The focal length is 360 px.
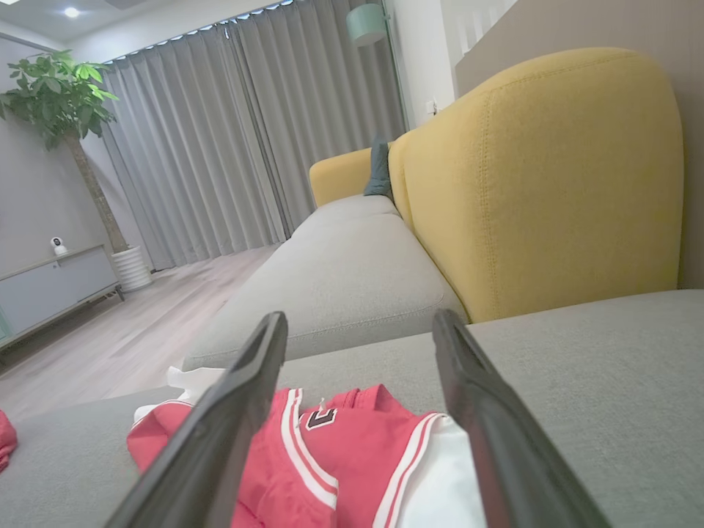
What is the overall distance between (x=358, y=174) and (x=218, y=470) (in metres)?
2.852

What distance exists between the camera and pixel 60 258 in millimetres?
2482

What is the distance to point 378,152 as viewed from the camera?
2.417 m

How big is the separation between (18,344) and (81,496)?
3046 millimetres

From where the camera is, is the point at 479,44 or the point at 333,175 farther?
the point at 333,175

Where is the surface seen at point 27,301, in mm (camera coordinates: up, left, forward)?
(-224, 1986, 2157)

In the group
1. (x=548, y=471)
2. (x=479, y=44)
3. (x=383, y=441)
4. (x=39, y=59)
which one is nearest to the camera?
(x=548, y=471)

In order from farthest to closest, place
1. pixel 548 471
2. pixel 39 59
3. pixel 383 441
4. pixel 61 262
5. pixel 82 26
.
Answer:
1. pixel 82 26
2. pixel 39 59
3. pixel 61 262
4. pixel 383 441
5. pixel 548 471

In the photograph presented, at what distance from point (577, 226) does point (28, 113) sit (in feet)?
12.487

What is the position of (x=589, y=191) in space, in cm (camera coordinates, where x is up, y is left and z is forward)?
(10.0, -32.8, 49.9)

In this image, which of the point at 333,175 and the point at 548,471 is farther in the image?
the point at 333,175

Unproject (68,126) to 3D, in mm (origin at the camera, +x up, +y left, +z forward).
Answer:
(1133, 2333, 3013)

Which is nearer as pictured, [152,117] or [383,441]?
[383,441]

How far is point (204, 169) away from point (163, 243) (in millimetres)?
955

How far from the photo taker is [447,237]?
29.22 inches

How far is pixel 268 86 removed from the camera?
11.845 ft

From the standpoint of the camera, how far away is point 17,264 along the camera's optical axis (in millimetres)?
2540

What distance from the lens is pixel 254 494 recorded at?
233 mm

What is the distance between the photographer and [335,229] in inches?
58.52

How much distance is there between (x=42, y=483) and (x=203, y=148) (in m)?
3.887

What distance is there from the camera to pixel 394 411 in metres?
0.301

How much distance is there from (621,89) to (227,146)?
3.766m

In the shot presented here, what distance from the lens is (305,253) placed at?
3.837 feet
